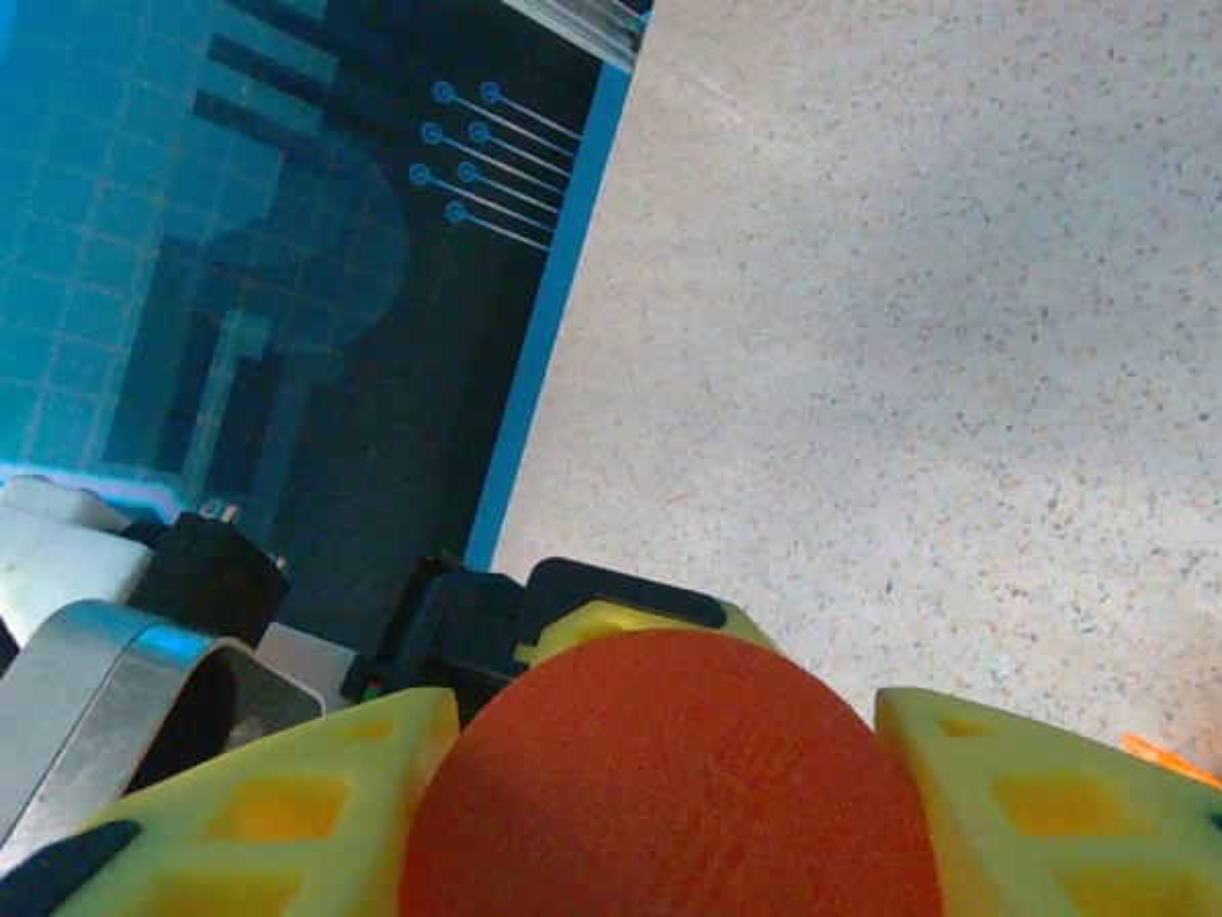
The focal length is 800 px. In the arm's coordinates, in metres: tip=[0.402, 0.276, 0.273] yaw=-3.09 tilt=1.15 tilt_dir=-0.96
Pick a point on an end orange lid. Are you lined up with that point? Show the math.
End orange lid: pixel (662, 772)
Where the gripper would land if lowered vertically: (669, 731)
Offset right in the picture ≈ 0.014 m
Offset up in the picture ≈ -0.005 m
Picture right, in the arm's axes = (cos(yaw), sin(yaw)) = (cos(-3.09), sin(-3.09)) = (-0.999, -0.052)
Picture up, in the arm's axes = (-sin(yaw), cos(yaw)) = (0.052, -0.999)
Move = offset right * picture right + offset up * picture up = 0.014 * (-0.999, -0.052) + (-0.005) * (0.052, -0.999) = (-0.014, 0.004) m
New position = tip + move = (0.402, 0.276) + (-0.014, 0.004) = (0.388, 0.280) m
Distance to move = sqrt((-0.014)^2 + 0.004^2) = 0.015 m
Lined up (within 0.02 m)? 0.015 < 0.02, so yes
